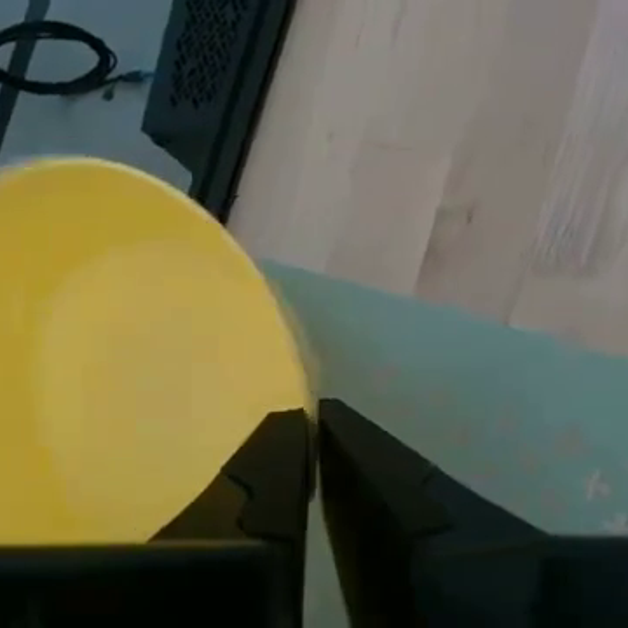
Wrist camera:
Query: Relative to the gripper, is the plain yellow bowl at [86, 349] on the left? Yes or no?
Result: Yes
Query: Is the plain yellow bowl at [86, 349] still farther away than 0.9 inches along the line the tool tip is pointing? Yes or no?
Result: Yes
